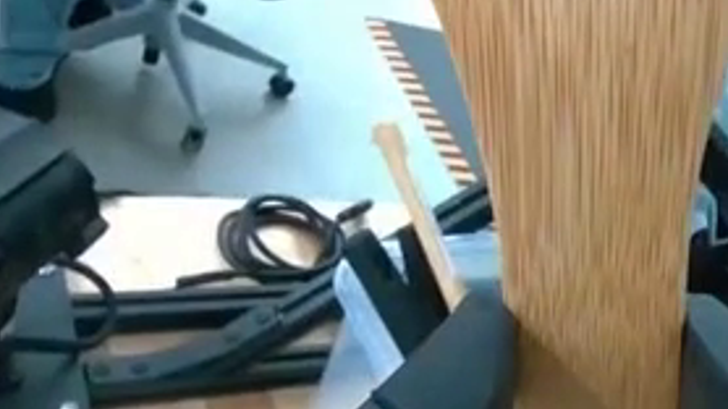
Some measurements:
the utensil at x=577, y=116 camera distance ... 81 millimetres
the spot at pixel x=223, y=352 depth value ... 534 millimetres
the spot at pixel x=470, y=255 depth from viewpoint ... 506 millimetres
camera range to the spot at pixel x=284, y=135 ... 1978 millimetres
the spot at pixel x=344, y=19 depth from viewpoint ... 2483 millimetres
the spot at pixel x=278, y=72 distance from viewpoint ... 2086 millimetres
